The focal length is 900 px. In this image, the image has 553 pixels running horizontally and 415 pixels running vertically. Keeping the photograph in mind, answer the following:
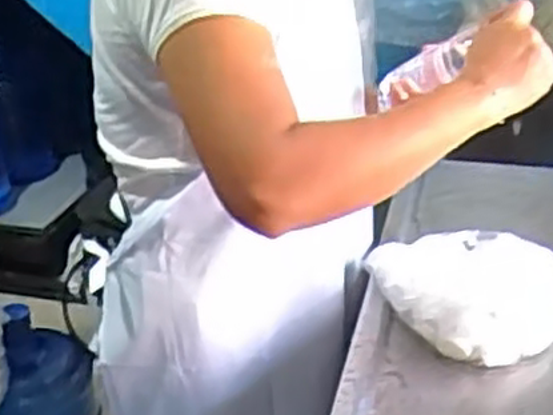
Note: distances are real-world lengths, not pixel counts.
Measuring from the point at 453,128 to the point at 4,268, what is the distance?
2080 millimetres

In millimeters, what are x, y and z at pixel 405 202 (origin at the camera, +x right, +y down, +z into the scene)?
(168, -7, 1153)

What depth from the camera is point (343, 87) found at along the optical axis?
101.7cm

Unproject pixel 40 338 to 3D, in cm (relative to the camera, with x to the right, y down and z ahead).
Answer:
(-44.4, 24.9, 175.6)

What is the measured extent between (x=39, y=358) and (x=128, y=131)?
3.000 ft

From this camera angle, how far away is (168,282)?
970 millimetres

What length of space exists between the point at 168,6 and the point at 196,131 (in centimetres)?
11.5

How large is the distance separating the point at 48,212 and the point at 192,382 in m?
1.946

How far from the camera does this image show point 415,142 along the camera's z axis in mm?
786

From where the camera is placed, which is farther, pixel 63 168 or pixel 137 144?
pixel 63 168

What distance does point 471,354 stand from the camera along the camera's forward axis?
2.856 ft

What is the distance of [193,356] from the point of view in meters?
1.006

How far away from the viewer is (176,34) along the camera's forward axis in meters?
0.822

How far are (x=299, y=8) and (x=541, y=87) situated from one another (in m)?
0.269

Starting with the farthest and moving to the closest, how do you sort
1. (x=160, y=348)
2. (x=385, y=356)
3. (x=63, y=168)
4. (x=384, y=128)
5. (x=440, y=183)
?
(x=63, y=168), (x=440, y=183), (x=160, y=348), (x=385, y=356), (x=384, y=128)

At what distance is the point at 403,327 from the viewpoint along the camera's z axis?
930mm

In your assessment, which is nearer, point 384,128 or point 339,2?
point 384,128

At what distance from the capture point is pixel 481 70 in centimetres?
81.7

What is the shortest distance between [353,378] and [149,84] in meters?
0.352

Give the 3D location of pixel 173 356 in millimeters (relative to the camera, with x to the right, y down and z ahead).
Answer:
(-113, 166, 1010)

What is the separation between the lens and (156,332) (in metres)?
1.009

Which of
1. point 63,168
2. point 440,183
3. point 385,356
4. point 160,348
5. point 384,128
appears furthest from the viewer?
point 63,168
